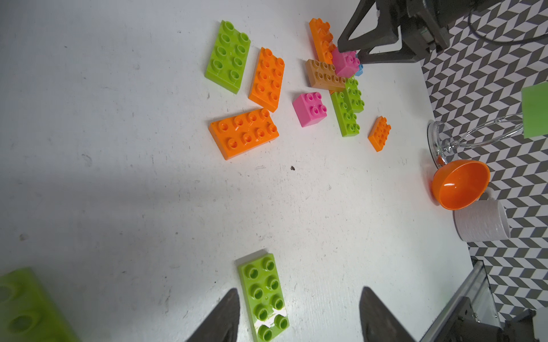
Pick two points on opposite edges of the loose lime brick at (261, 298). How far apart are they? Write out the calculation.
True size ≈ 3.4 cm
Edges: (246, 302), (282, 294)
Apparent size = sqrt((282 - 246)^2 + (302 - 294)^2) = 37 px
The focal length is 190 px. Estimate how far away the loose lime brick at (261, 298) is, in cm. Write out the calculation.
Distance from the camera = focal length * true size / apparent size = 190 * 3.4 / 37 = 17.5 cm
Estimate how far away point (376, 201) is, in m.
0.311
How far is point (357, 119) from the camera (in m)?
0.325
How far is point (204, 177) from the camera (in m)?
0.166
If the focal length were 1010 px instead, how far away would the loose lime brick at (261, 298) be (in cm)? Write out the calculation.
Distance from the camera = focal length * true size / apparent size = 1010 * 3.4 / 37 = 92.8 cm
